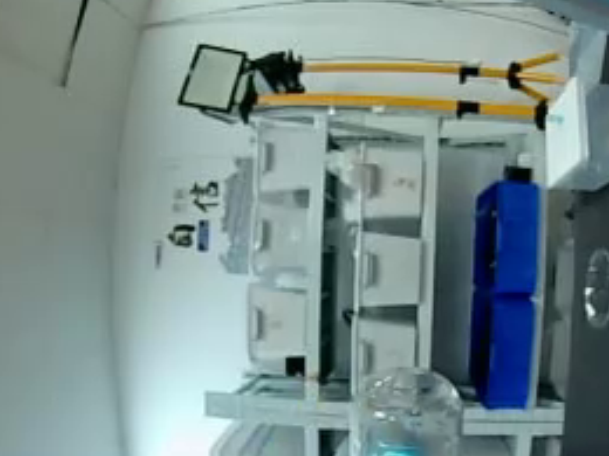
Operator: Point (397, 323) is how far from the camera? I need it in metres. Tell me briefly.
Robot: That's 1.76 m.
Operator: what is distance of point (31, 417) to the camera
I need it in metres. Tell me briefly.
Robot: Roughly 1.90 m from the viewpoint.
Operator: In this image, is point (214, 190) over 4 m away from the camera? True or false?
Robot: False.
